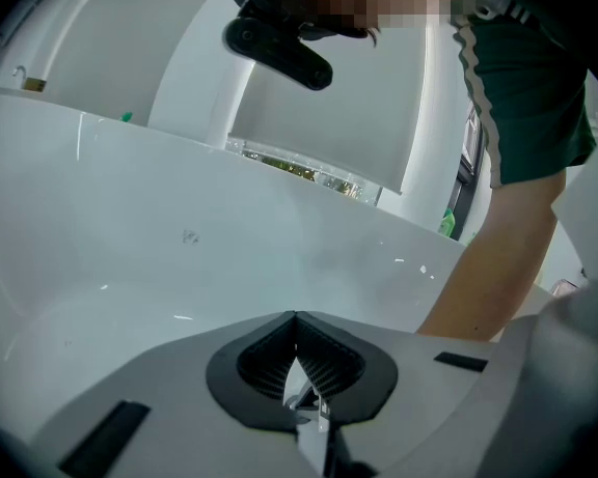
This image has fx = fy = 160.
Input: Looking at this photo, what's the depth of the spot at pixel (434, 192)?
Output: Around 20.6 inches.
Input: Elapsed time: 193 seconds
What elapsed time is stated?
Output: 193 seconds
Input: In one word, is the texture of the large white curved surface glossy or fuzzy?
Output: Glossy
Input: Let me know the depth of the white bathtub @ (218, 242).
Output: Around 12.5 inches.
Input: How far is the spot at pixel (423, 162) from me, looking through this camera?
Output: About 21.9 inches.
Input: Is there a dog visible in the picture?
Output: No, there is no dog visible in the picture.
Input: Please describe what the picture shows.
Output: The picture shows a wide-angle view from a gripper inside what appears to be a white bathtub, with a person in a green sleeve reaching in from the right.
